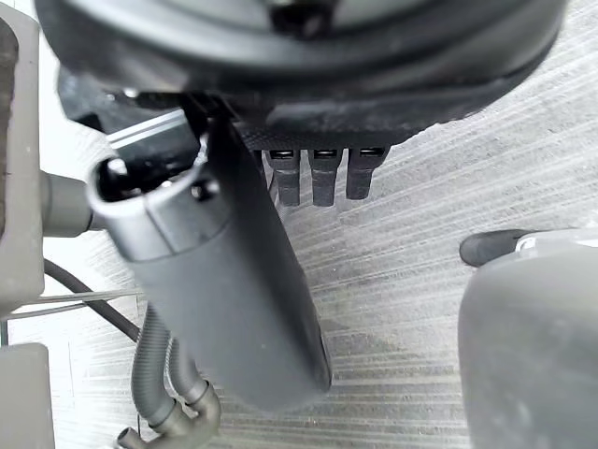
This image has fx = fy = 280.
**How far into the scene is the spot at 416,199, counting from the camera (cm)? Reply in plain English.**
The camera sees the spot at 416,199 at a depth of 58.7 cm.

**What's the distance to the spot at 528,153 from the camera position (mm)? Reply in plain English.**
From the viewpoint of this photo, the spot at 528,153 is 492 mm away.

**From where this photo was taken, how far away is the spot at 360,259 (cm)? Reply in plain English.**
Relative to the camera, the spot at 360,259 sits at a depth of 65.0 cm.

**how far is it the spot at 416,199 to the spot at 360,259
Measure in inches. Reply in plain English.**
Straight-line distance, the spot at 416,199 to the spot at 360,259: 7.0 in.

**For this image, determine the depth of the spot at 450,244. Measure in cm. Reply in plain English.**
The spot at 450,244 lies at roughly 55.1 cm from the camera.

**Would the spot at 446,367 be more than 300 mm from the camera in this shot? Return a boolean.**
true

